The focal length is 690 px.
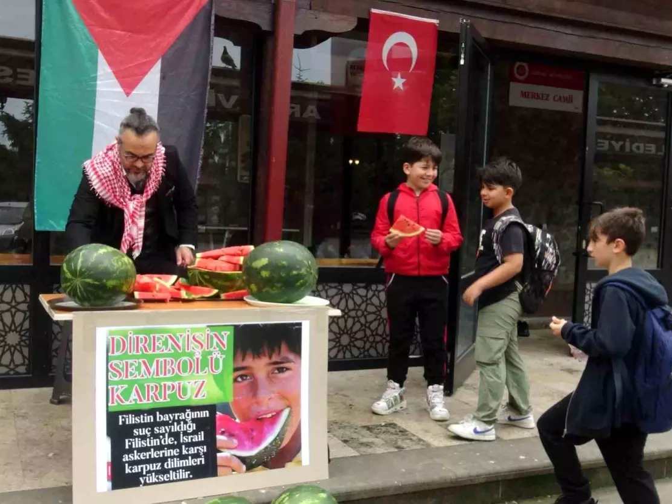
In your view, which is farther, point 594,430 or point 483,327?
point 483,327

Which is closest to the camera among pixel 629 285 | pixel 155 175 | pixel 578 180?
pixel 629 285

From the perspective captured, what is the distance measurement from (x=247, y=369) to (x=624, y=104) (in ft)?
18.6

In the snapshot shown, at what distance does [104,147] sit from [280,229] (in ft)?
4.51

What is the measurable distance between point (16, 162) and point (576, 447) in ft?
13.9

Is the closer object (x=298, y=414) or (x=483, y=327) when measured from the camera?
(x=298, y=414)

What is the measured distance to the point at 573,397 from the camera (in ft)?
10.5

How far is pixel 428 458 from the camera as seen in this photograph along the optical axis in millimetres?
3850

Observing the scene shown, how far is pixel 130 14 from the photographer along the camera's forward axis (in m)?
4.72

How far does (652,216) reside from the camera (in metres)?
7.61

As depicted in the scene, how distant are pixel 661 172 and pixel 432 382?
4411mm

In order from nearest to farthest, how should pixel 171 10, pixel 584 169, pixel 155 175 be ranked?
pixel 155 175 < pixel 171 10 < pixel 584 169

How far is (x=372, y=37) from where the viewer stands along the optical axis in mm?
5501

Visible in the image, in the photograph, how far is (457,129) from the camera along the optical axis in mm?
5009

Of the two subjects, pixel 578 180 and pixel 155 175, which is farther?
pixel 578 180

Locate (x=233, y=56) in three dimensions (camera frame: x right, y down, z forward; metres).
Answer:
(-0.82, -1.58, 5.59)

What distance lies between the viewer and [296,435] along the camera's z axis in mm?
3350

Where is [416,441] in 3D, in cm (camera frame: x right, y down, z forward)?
(49, 115, 421)

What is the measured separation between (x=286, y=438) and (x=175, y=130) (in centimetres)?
254

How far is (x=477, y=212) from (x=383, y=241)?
1333 mm

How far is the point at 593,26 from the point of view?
20.7ft

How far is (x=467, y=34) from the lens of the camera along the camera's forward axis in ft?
16.4

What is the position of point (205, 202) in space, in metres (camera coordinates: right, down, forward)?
(-1.07, -0.40, 5.69)
